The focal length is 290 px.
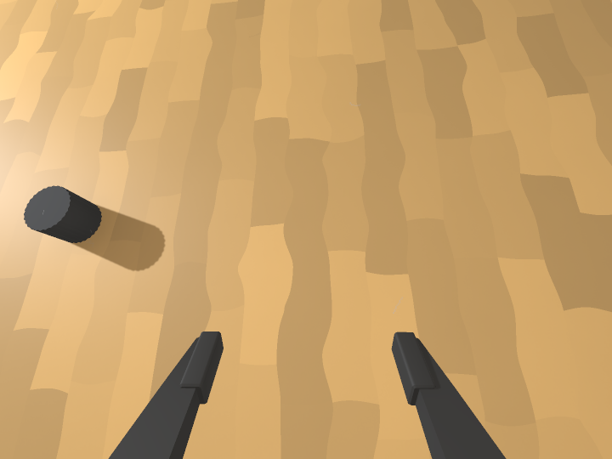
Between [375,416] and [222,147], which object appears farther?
[222,147]

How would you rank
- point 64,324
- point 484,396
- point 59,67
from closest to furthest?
point 484,396 → point 64,324 → point 59,67

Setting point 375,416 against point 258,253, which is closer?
point 375,416

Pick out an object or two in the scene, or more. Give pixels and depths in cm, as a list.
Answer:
- cap [62,214]: 16.2 cm

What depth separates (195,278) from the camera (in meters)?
0.17

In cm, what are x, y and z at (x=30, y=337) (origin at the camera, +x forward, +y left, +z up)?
(16.4, 15.3, -6.0)

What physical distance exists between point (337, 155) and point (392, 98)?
2.17 inches

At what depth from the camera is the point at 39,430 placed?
5.78 inches

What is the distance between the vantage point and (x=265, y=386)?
5.60 inches

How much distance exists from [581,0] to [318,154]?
8.36 inches

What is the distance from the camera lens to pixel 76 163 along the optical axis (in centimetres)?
20.3

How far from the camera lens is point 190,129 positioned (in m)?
0.20

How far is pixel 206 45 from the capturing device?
22.9 centimetres

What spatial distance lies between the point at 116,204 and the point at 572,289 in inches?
10.09

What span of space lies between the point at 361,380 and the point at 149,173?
176 mm

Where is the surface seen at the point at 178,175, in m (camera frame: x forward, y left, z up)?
(0.190, 0.082, 0.035)

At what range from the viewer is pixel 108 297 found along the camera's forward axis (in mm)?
167

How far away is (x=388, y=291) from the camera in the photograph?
15.1 centimetres
